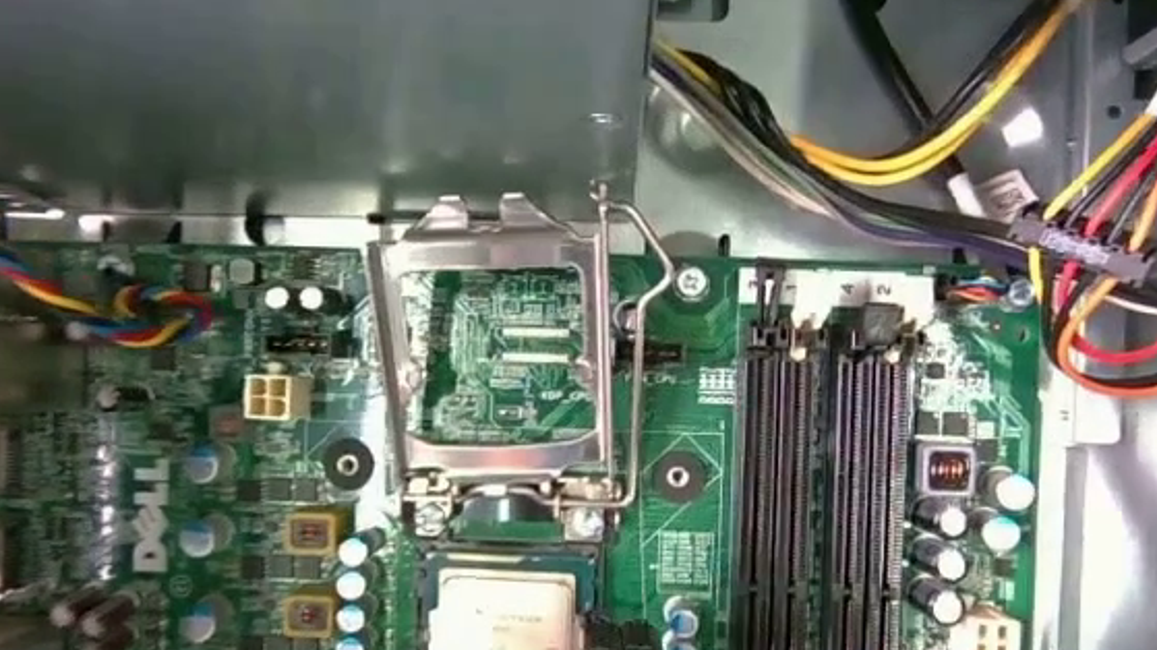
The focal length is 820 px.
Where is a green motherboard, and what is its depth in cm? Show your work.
Pixel: (212, 481)
Endpoints: (22, 558), (1032, 576)
Apparent span = sqrt((1032 - 22)^2 + (576 - 558)^2) = 1010 px
Real span: about 23.6 cm
Distance = focal length * real span / apparent span = 820 * 23.6 / 1010 = 19.2 cm
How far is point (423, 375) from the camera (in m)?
0.180
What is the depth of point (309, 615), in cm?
18.3
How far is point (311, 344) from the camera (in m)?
0.183
